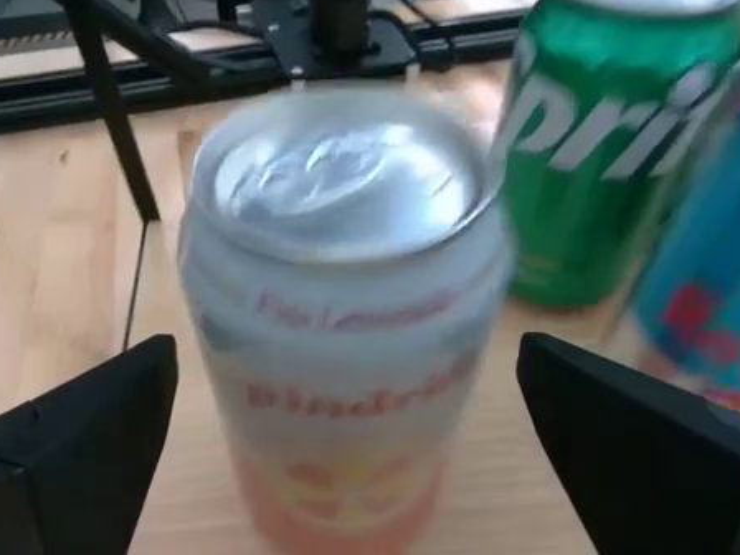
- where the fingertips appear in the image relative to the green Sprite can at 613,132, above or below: below
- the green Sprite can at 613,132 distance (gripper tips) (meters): 0.115
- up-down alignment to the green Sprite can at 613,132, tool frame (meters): up 0.035
